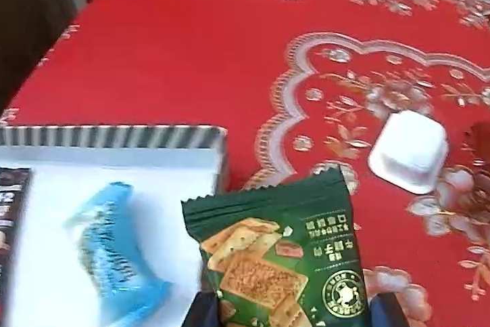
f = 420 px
- Imagine a barrier running down the left edge of the frame. Which would be nearer to it sideways, the green biscuit packet @ <292, 306> or the white jelly cup @ <409, 150>?
- the green biscuit packet
- Of the white jelly cup @ <409, 150> and the blue wrapped snack @ <114, 254>, how many sit further right in the photo than the blue wrapped snack @ <114, 254>: none or one?
- one
- Does the blue wrapped snack @ <114, 254> fail to be nearer the camera than the green biscuit packet @ <292, 306>?
- yes
- Pulled directly away from the camera, would the green biscuit packet @ <292, 306> lead the way ahead of the white jelly cup @ <409, 150>?
- no
- Going sideways from the right border of the picture to the green biscuit packet @ <292, 306>, would the path cross the blue wrapped snack @ <114, 254>'s horizontal position?
- no
